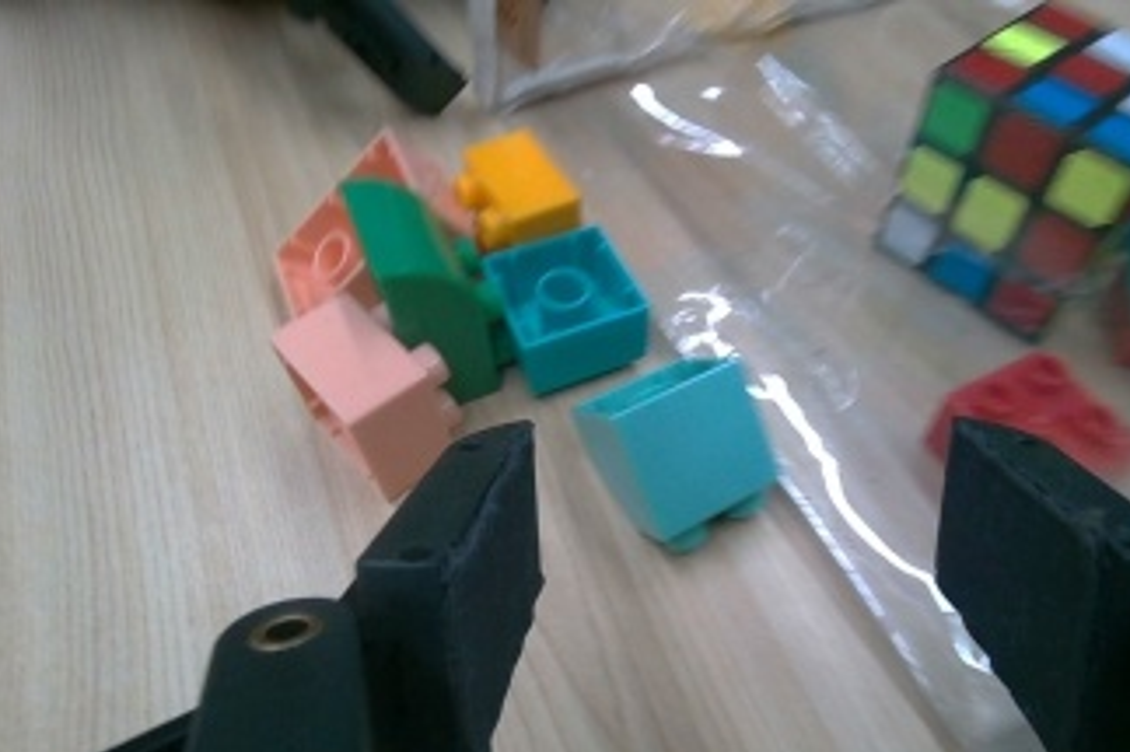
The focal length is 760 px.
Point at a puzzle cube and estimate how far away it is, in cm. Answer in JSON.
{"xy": [1047, 159], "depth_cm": 17.7}
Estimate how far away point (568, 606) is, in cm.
16.2
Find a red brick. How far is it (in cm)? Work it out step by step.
Position in the image: (1037, 407)
Endpoints: (941, 405), (1123, 419)
Apparent size = sqrt((1123 - 941)^2 + (419 - 405)^2) = 183 px
Real size ≈ 4.0 cm
Depth = focal length * real size / apparent size = 760 * 4.0 / 183 = 16.6 cm
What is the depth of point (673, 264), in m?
0.220
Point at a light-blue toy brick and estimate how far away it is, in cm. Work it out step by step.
Position in the image: (680, 442)
Endpoints: (648, 371), (710, 520)
Apparent size = sqrt((710 - 648)^2 + (520 - 371)^2) = 161 px
Real size ≈ 3.6 cm
Depth = focal length * real size / apparent size = 760 * 3.6 / 161 = 17.0 cm
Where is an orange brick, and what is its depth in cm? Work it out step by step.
Position in the image: (519, 187)
Endpoints: (464, 205), (560, 173)
Apparent size = sqrt((560 - 464)^2 + (205 - 173)^2) = 101 px
Real size ≈ 2.6 cm
Depth = focal length * real size / apparent size = 760 * 2.6 / 101 = 19.6 cm
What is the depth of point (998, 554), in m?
0.089
